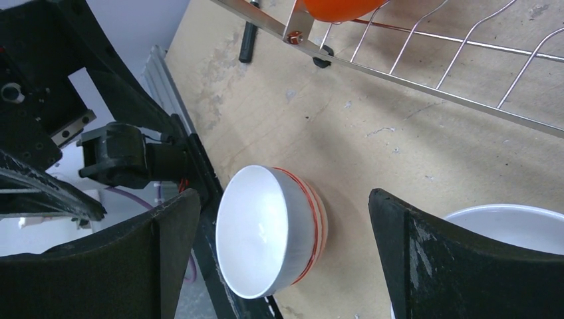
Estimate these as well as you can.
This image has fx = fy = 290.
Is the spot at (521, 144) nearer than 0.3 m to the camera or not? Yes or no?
Yes
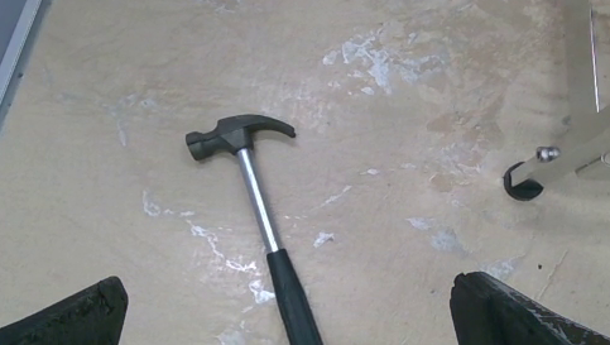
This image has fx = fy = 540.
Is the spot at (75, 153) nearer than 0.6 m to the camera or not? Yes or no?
Yes
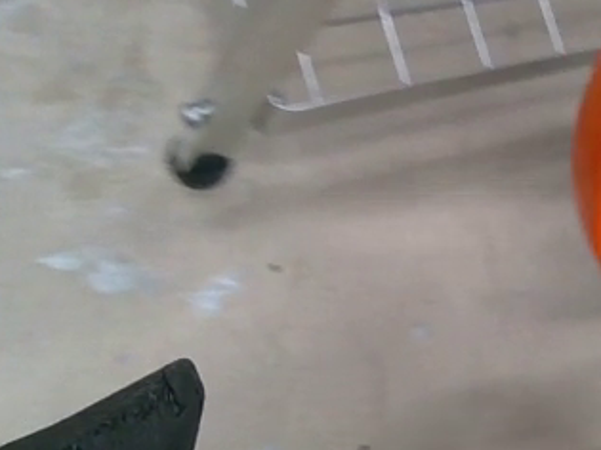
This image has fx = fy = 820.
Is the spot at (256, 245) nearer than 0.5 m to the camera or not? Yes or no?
Yes
